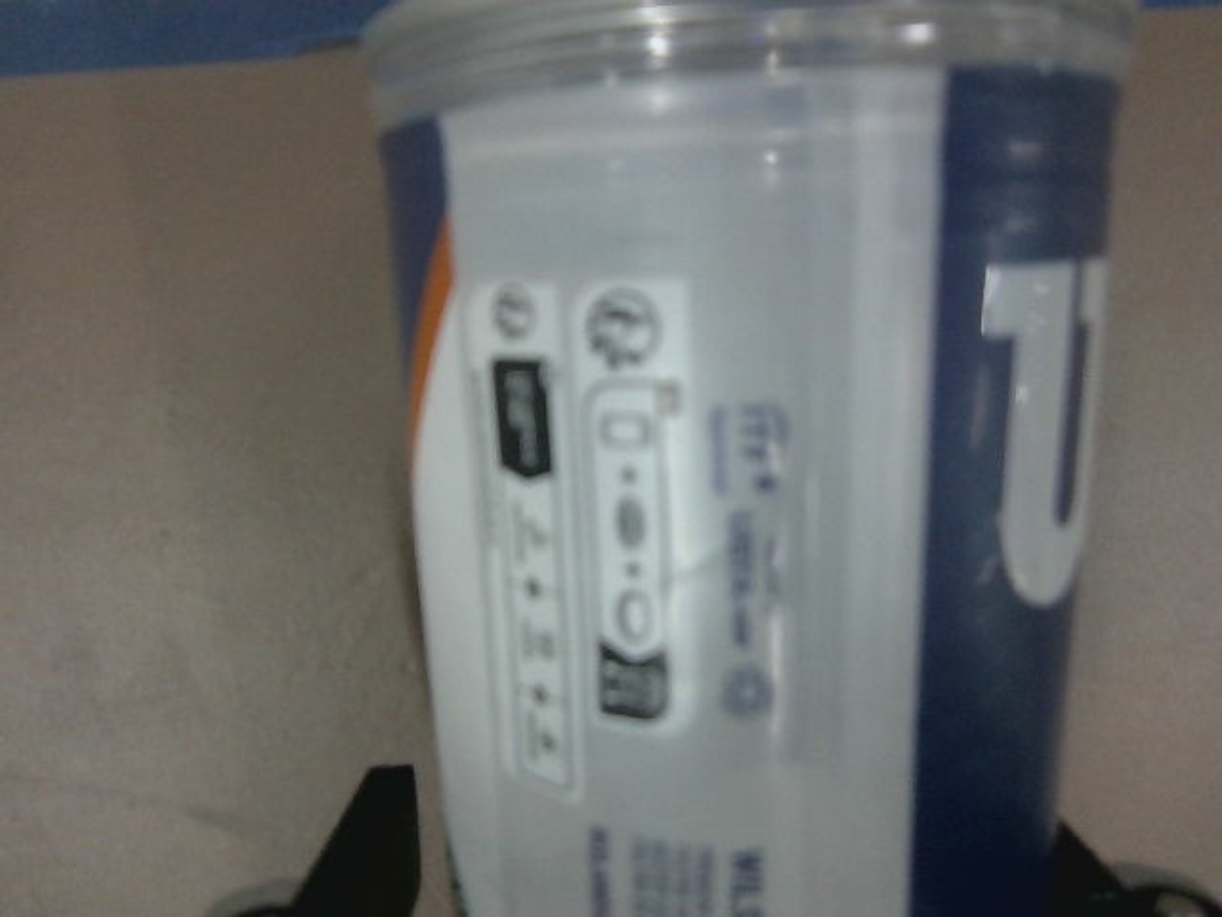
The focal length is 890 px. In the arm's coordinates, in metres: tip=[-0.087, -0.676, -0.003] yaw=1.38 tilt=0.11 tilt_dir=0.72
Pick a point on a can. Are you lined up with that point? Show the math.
Can: at (753, 268)
Where the gripper would land: (680, 780)
Error right in the picture ≈ -0.007 m, ignoring height (the point only appears right of the landing spot because of the viewpoint)
Error up in the picture ≈ 0.087 m
Picture right, in the arm's axes = (cos(yaw), sin(yaw)) = (cos(1.38), sin(1.38)) = (0.190, 0.982)
Picture up, in the arm's axes = (-sin(yaw), cos(yaw)) = (-0.982, 0.190)
Move = error right × picture right + error up × picture up = -0.007 × (0.190, 0.982) + 0.087 × (-0.982, 0.190) = (-0.087, 0.010) m
Target = tip + move = (-0.087, -0.676) + (-0.087, 0.010) = (-0.174, -0.666) m
Length of the move = √((-0.087)² + 0.010²) = 0.088 m
Lined up (within 0.02 m)? 0.088 ≥ 0.02, so no
